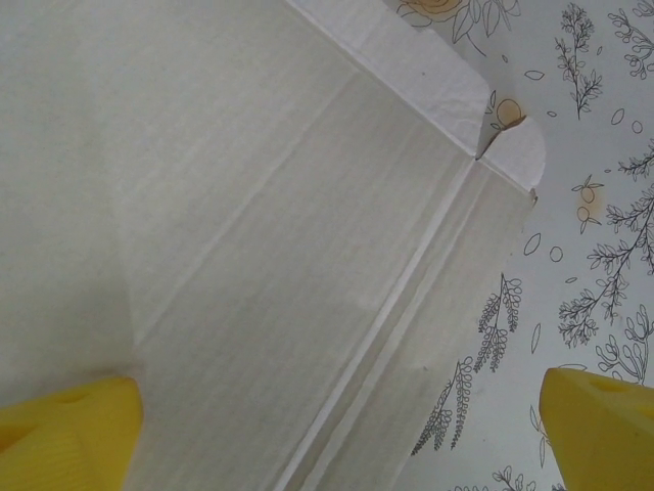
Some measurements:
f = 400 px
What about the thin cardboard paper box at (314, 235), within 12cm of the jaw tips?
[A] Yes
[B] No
[A] Yes
